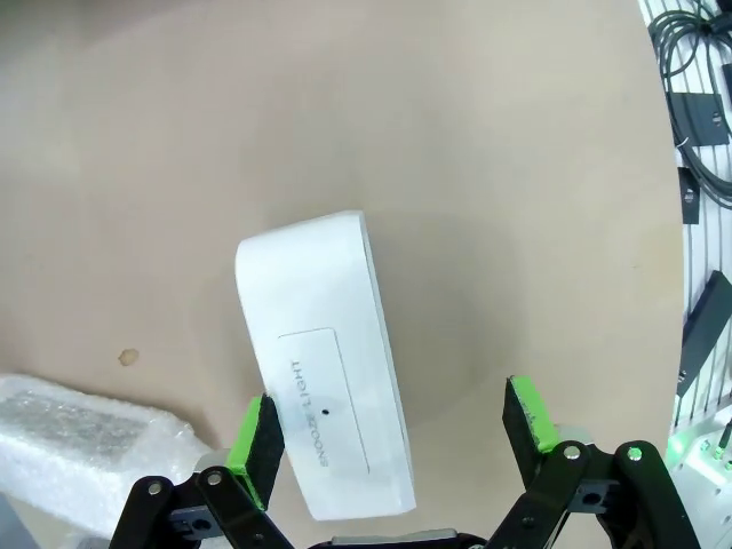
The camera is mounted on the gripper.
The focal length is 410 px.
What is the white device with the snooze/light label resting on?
A beige tabletop
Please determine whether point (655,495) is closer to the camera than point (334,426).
Yes
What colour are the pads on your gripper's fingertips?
The pads on the fingertips are bright green.
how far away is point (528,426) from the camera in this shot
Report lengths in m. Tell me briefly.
It's 0.105m away.
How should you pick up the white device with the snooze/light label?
Grip it gently across its narrower width and avoid pressing the snooze/light button.
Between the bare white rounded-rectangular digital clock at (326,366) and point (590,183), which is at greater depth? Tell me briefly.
Point (590,183) is farther.
